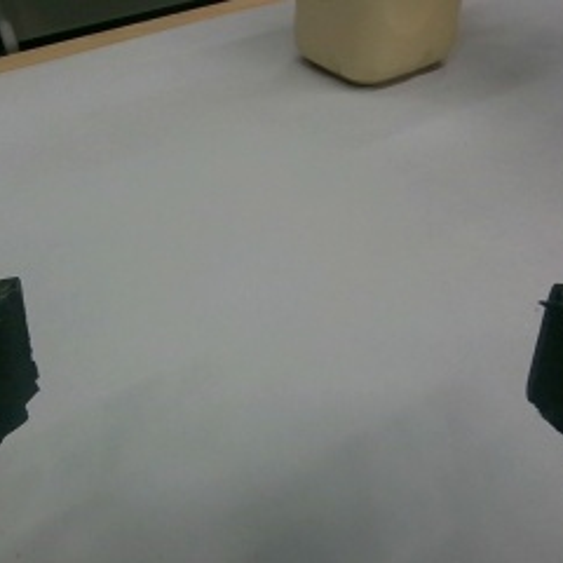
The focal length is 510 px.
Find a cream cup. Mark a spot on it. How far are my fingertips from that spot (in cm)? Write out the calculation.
Where the fingertips would meet: pixel (275, 315), depth ≈ 11.4 cm
Cream cup: pixel (374, 38), depth ≈ 28.5 cm
Forward = object depth − fingertip depth = 28.5 − 11.4 = 17.1 cm
Right of the fingertips ≈ 7.0 cm
Down from the fingertips ≈ -14.4 cm
Straight-line distance = √(forward² + right² + down²) = √(17.1² + 7.0² + (-14.4)²) = 23.4 cm
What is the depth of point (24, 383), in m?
0.087
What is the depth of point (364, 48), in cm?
29.1
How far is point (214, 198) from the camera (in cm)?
23.8
